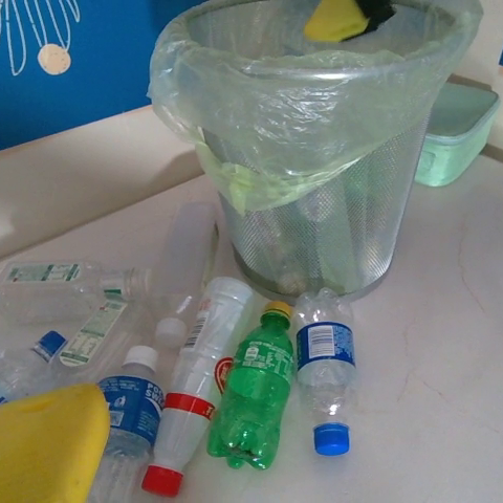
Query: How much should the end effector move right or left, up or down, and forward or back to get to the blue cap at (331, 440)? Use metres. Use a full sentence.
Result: Shift 0.019 m to the right, 0.219 m down and 0.171 m forward.
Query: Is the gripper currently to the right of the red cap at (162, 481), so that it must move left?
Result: yes
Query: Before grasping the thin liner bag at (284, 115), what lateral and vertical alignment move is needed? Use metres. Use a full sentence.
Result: The offset is 0.018 m to the left and 0.032 m up.
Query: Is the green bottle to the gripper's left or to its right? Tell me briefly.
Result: For the green bottle, it's left.
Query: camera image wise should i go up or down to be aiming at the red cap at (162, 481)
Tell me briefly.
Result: It's down.
